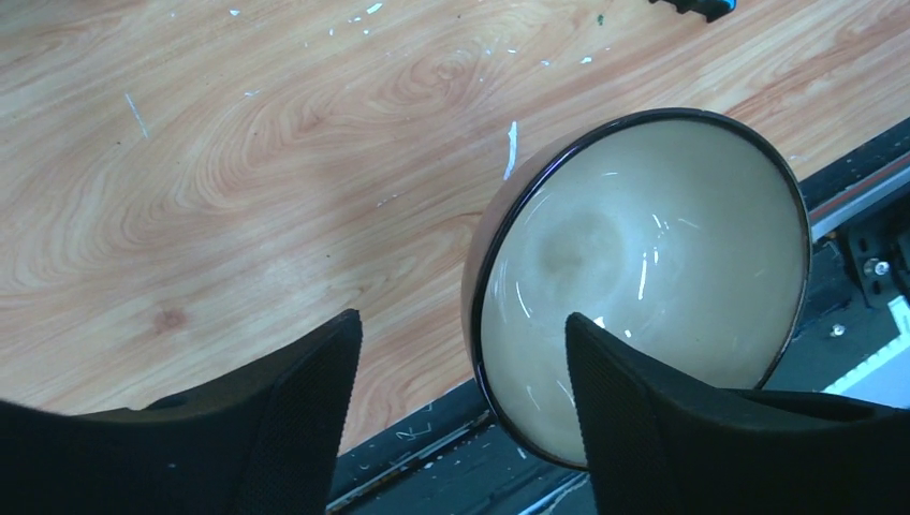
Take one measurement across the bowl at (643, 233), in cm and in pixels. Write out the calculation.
Physical span ≈ 12.2 cm
Opposite edges: (468, 352), (800, 197)
Span in the image = √((800 - 468)² + (352 - 197)²) = 366 px
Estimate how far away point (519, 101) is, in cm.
26.9
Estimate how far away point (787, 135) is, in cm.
31.1
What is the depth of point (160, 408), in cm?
7.1
